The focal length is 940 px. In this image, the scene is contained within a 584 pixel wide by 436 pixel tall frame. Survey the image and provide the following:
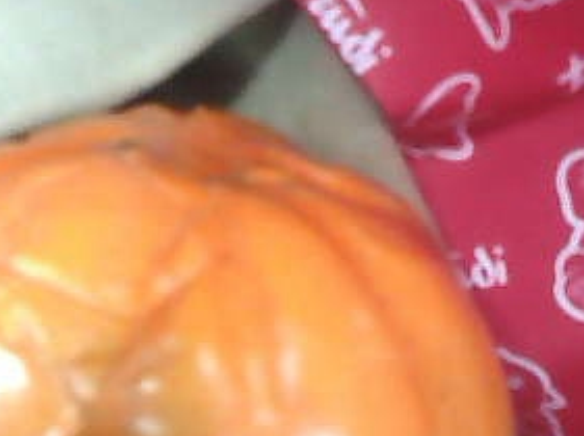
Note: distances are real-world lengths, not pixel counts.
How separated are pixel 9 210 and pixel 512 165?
0.276 ft

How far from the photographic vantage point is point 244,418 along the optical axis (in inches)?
2.94

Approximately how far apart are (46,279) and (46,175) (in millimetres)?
11

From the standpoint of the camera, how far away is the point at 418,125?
0.137 meters

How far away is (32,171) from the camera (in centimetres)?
8.4

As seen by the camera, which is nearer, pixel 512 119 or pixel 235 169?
pixel 235 169

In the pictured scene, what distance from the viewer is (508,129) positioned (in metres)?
0.140

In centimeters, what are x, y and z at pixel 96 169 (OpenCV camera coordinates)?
(-1.8, -0.4, 8.4)

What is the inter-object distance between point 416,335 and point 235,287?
0.059 ft

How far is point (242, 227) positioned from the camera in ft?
0.270

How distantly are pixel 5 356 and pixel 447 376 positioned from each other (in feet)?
0.127

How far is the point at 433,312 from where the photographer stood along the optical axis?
8.9 centimetres

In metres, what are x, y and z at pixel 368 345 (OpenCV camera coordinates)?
(0.006, 0.010, 0.080)

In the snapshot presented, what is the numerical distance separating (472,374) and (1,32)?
2.72 inches

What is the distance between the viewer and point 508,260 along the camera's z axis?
0.147 m

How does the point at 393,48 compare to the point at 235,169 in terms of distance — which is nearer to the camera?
the point at 235,169

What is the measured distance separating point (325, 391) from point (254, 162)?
2.7 cm

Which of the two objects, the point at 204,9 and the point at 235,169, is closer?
the point at 235,169

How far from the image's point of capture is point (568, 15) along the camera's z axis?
0.128m

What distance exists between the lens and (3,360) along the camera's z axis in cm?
7.5

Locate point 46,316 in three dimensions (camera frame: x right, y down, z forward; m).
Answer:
(-0.020, 0.008, 0.076)
